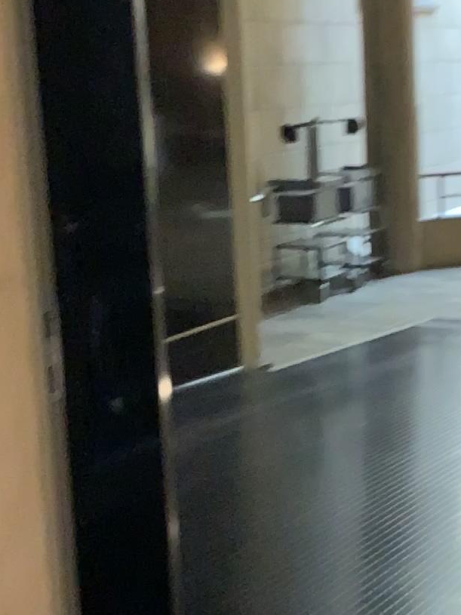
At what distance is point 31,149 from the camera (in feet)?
7.00

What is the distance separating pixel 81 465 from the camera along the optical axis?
2.29m

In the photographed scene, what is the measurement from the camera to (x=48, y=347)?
7.16ft

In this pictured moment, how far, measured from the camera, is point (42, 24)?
2151 millimetres

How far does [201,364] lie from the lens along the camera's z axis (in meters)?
2.54

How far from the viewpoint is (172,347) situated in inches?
98.3

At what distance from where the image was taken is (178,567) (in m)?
2.64
